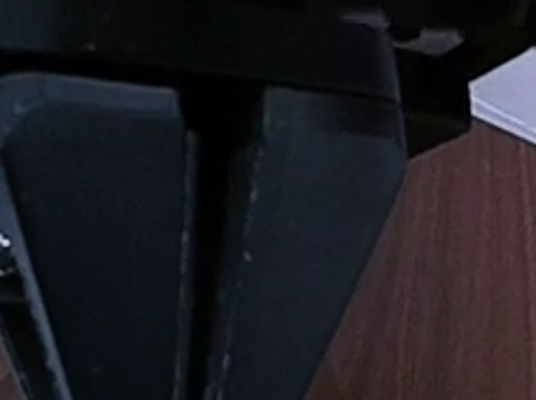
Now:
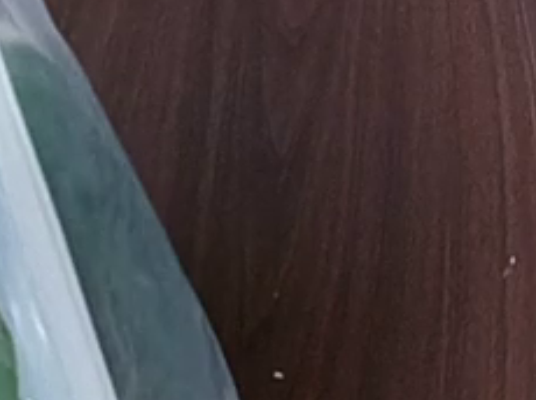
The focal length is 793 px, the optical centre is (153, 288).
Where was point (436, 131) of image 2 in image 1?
[475, 366]
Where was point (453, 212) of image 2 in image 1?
out of view
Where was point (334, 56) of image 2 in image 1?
[390, 293]
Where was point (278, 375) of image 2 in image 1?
out of view
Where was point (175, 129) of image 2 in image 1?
hidden
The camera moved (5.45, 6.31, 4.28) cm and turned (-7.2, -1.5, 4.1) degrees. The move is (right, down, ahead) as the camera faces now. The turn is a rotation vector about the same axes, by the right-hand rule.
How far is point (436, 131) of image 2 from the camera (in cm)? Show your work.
Same point in image 1: (475, 366)
Lens distortion: too large to triangulate
Depth by eye ~ 41.5 cm
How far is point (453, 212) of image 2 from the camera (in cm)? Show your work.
Same point in image 1: out of view, so can't triangulate
Depth by eye ~ 39.8 cm
